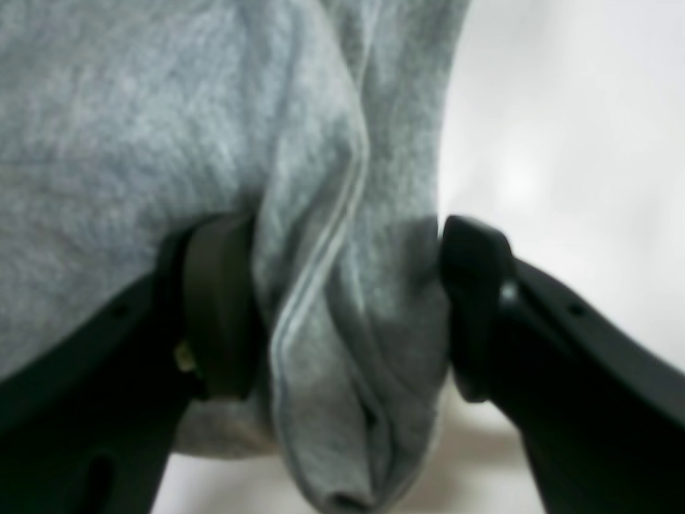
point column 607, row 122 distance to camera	0.12 metres
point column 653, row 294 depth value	0.12 metres
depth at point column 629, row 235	0.12 metres
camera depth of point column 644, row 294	0.12 metres
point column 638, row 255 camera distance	0.12 metres
